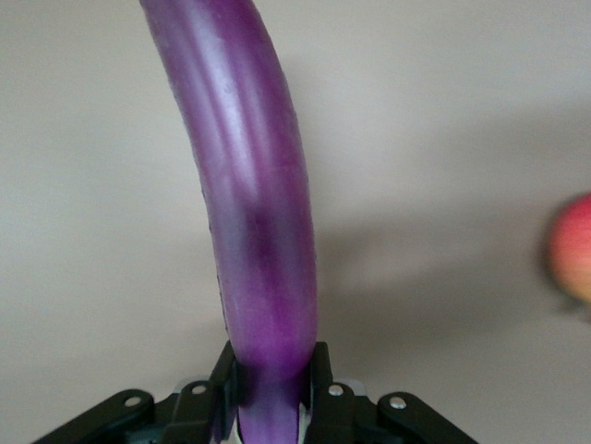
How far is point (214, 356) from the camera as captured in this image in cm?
25.6

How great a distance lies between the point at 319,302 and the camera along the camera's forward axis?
248mm

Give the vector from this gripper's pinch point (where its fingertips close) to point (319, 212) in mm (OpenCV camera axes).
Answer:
(25, -71, 77)

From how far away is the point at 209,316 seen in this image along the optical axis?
25.3 cm

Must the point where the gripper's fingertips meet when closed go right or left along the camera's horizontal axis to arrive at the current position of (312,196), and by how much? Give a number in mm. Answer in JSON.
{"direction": "right", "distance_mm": 20}

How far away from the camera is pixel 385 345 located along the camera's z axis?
24.9cm

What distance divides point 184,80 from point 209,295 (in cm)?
18.8

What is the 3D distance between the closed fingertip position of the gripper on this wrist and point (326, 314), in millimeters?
89

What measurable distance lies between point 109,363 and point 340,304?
17.5 centimetres

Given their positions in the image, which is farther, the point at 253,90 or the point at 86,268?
the point at 86,268

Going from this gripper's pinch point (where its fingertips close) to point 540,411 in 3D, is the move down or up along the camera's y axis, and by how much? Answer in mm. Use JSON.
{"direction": "down", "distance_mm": 68}

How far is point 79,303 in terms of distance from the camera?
10.09 inches

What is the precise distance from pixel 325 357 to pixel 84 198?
20.3 centimetres

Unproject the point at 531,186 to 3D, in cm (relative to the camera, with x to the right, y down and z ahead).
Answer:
(15.3, -2.6, 23.3)

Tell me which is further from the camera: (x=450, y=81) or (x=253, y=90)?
(x=450, y=81)

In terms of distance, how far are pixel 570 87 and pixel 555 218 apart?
0.275ft

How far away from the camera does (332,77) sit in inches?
9.11

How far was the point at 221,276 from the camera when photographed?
108mm

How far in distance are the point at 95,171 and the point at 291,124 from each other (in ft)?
0.67

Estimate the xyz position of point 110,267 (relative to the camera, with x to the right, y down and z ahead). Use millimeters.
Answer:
(-133, 30, 252)

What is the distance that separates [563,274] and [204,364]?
0.802 feet

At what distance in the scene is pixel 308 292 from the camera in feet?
0.36

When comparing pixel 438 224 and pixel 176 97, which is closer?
pixel 176 97

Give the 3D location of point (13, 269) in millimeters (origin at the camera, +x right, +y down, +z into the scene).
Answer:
(-205, 31, 255)

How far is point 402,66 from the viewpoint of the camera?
0.23 metres
